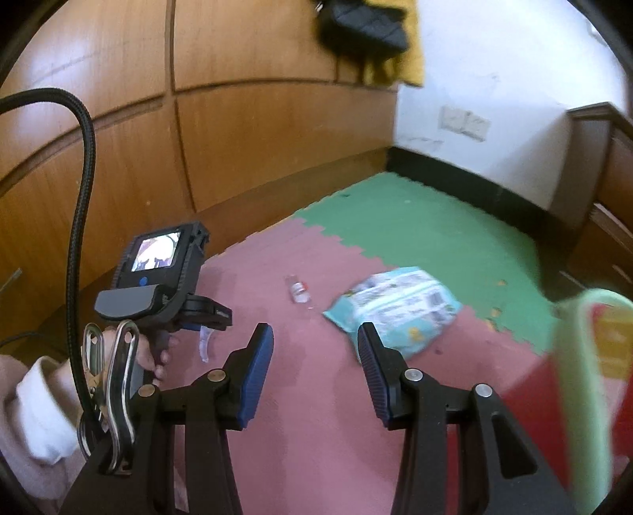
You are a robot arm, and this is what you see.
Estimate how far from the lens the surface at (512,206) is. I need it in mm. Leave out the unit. 645
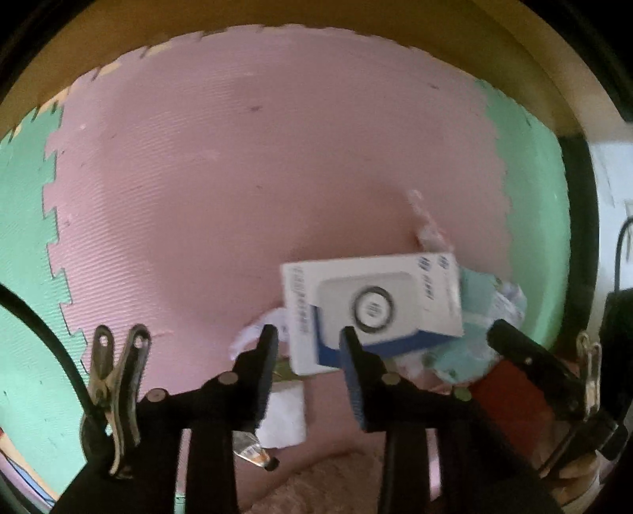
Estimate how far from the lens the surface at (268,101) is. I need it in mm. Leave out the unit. 159
